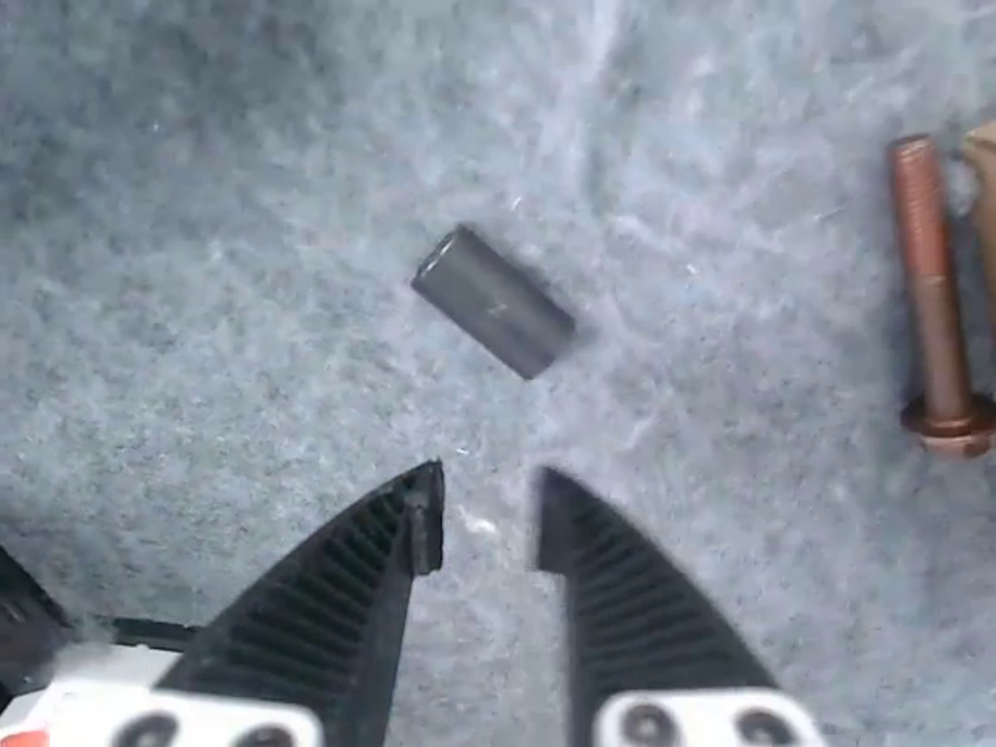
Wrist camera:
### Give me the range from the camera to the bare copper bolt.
Approx. 160 mm

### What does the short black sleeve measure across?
Approx. 22 mm

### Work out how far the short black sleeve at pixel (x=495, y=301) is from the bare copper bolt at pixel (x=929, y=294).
Approx. 98 mm

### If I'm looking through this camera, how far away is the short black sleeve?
Approx. 168 mm

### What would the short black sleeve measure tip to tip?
Approx. 41 mm

